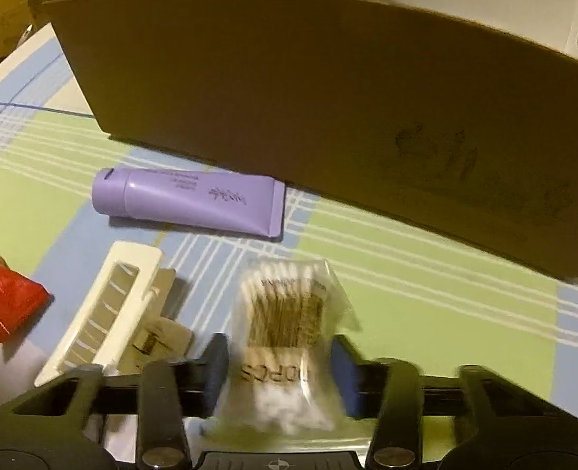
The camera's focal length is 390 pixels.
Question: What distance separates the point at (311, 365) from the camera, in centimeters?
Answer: 12.8 centimeters.

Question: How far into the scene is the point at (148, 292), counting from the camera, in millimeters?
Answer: 168 millimeters.

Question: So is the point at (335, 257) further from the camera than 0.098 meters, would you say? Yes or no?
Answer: Yes.

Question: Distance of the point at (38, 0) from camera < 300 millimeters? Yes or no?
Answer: No.

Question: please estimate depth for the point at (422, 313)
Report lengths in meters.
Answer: 0.182 meters.

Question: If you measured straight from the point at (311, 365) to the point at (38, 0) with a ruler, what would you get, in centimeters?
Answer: 127.8 centimeters.

